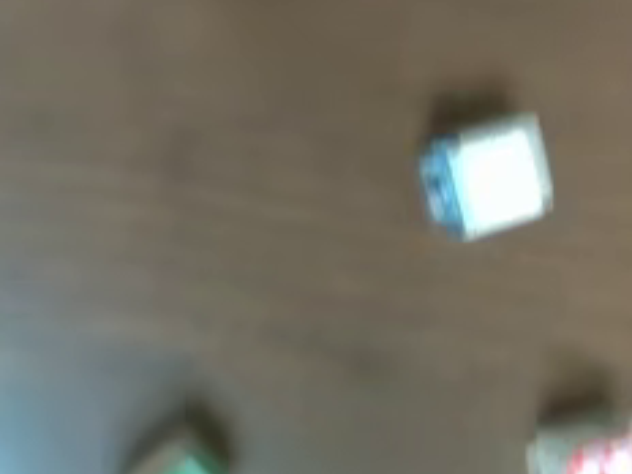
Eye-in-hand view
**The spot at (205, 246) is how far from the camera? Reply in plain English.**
The camera sees the spot at (205, 246) at a depth of 0.299 m.

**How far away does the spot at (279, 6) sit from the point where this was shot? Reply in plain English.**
The depth of the spot at (279, 6) is 0.300 m.

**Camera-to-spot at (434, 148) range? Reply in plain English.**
The spot at (434, 148) has a depth from the camera of 0.307 m.

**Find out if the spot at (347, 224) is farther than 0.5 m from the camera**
Nope

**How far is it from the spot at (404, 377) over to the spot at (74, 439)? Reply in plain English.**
Taking depth into account, the spot at (404, 377) and the spot at (74, 439) are 0.115 m apart.

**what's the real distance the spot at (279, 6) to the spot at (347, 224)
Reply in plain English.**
Measured in 3D, the distance from the spot at (279, 6) to the spot at (347, 224) is 0.078 m.

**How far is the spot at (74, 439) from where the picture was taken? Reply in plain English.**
The spot at (74, 439) is at a depth of 0.292 m.

